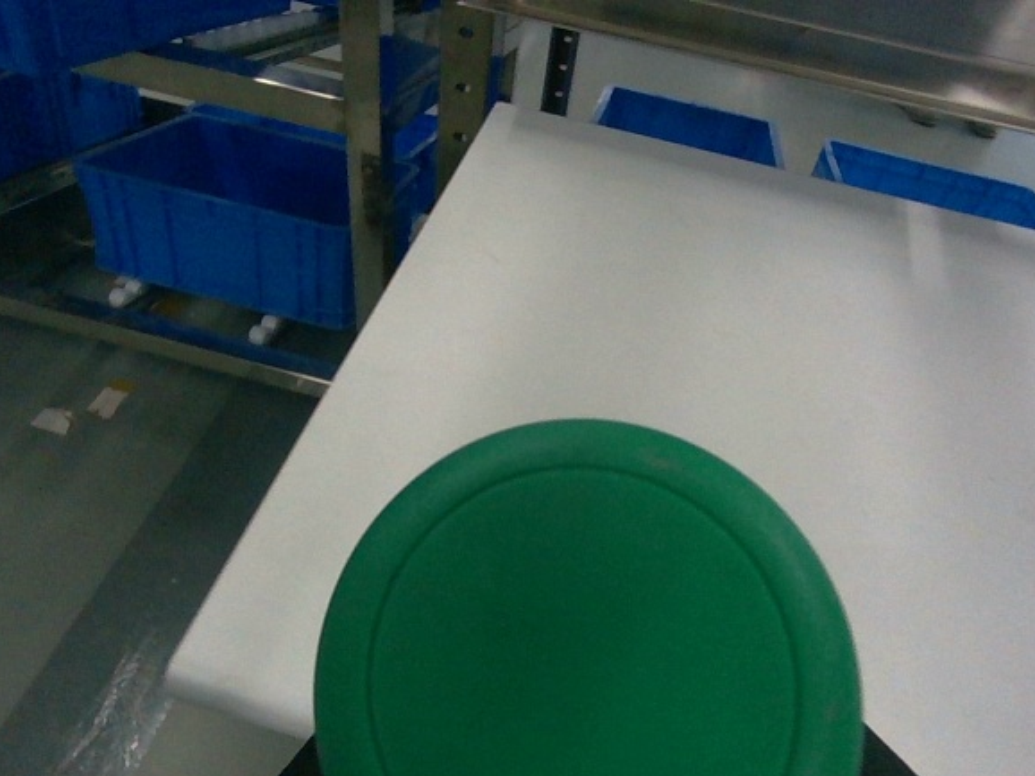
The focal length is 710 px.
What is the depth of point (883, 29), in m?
0.442
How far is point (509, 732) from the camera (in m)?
0.063
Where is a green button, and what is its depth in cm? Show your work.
Location: (590, 646)
Opposite edges: (321, 639), (851, 639)
Apparent span = 851 - 321 = 530 px
Physical span: about 4.9 cm
Depth = focal length * physical span / apparent span = 710 * 4.9 / 530 = 6.6 cm
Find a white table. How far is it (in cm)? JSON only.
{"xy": [729, 303], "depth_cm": 45.4}
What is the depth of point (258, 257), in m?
1.045
